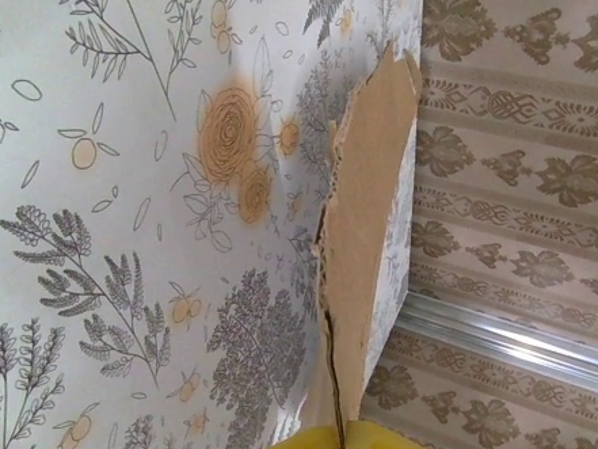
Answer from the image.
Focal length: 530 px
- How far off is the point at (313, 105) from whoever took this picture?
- 298 millimeters
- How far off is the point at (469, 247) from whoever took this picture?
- 636 millimeters
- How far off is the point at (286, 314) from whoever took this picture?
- 342 millimeters
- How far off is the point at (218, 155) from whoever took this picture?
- 226 millimeters
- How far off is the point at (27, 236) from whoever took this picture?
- 151 millimeters
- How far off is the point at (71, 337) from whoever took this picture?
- 175 millimeters
